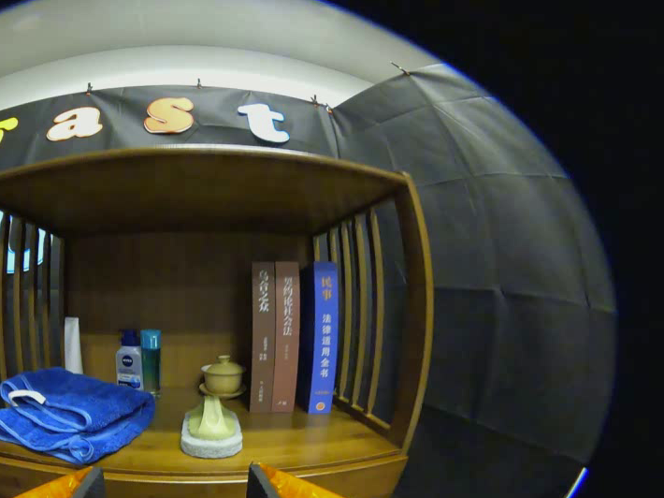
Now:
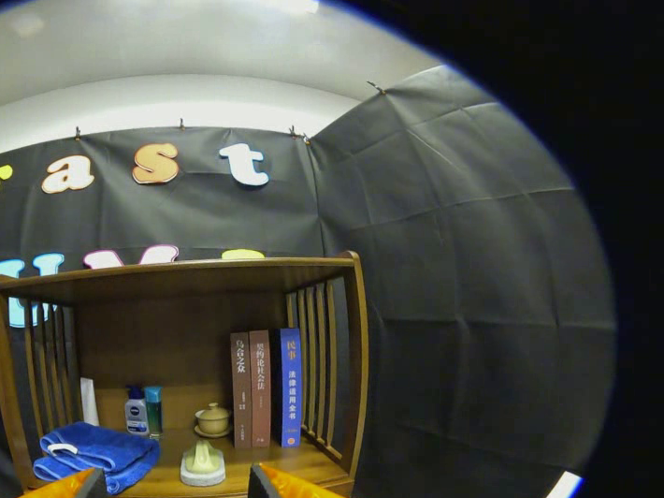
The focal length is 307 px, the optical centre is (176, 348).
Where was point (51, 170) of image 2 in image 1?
[58, 120]
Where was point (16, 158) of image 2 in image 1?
[22, 112]
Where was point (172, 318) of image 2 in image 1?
[180, 255]
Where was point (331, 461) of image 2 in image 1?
[374, 432]
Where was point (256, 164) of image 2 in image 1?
[276, 123]
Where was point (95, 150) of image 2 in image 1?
[106, 102]
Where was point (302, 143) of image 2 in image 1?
[324, 111]
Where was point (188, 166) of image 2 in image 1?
[204, 119]
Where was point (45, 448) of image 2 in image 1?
[5, 396]
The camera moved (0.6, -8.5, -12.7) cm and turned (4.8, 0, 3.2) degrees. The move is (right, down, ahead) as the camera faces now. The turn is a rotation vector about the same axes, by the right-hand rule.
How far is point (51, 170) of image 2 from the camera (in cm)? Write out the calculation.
Match in image 1: (58, 120)
Lens distortion: too large to triangulate
Depth by eye ≈ 108.4 cm
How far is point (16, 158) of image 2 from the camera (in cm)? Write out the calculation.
Match in image 1: (22, 112)
Lens distortion: too large to triangulate
Depth by eye ≈ 107.2 cm
